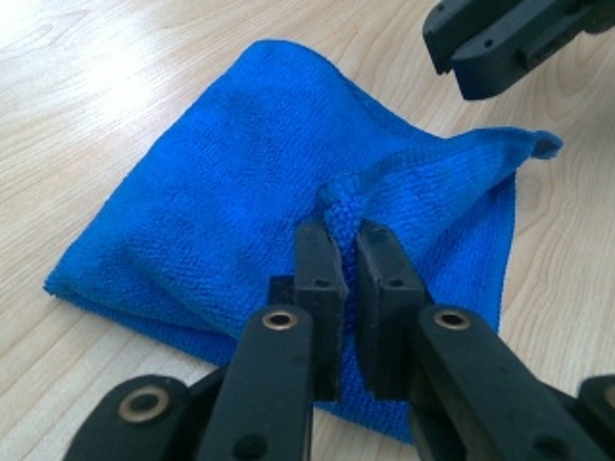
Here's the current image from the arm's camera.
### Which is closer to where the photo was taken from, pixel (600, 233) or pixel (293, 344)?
Pixel (293, 344)

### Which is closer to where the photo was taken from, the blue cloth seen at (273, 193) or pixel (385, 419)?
Pixel (385, 419)

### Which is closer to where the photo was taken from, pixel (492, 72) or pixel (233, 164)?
Pixel (492, 72)

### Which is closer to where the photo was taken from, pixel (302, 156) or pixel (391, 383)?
Pixel (391, 383)

